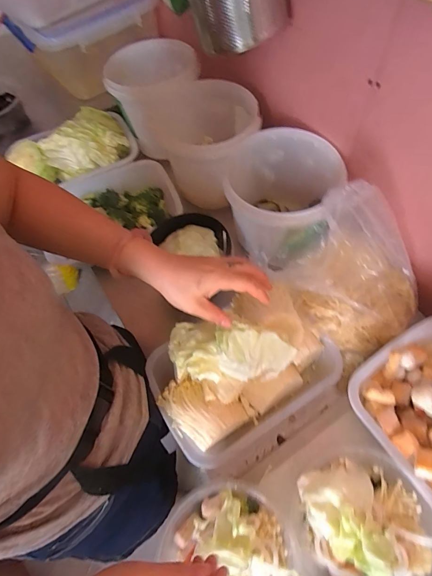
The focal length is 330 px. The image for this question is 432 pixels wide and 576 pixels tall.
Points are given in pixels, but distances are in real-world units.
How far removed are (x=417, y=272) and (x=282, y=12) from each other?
0.494 meters

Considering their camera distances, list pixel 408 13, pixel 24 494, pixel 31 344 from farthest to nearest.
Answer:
pixel 408 13 > pixel 24 494 > pixel 31 344

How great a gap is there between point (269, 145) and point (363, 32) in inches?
10.21

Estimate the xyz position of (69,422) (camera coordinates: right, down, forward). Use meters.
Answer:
(-0.154, 0.144, 0.364)

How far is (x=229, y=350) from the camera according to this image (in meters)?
0.466

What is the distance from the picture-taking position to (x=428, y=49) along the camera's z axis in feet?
1.226

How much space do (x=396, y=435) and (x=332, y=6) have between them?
59.8 centimetres

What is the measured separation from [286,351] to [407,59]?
1.334ft

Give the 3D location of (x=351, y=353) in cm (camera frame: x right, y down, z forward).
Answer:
(23.6, 11.3, 56.2)

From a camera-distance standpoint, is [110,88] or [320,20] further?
[110,88]

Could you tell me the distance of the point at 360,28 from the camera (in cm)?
45.4

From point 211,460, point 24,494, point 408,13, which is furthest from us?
point 211,460

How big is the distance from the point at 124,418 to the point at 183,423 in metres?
0.097

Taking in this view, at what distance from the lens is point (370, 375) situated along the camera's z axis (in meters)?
0.447

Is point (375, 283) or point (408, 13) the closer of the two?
point (408, 13)

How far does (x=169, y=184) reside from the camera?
2.655 ft

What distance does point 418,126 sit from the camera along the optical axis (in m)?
0.454

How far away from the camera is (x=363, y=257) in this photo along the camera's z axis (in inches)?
21.60

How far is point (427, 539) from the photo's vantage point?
0.355m

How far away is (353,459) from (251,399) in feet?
0.561

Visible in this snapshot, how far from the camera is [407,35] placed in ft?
1.285

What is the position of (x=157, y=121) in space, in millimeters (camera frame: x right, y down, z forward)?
(-139, -406, 832)

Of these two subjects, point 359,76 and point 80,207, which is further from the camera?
point 359,76
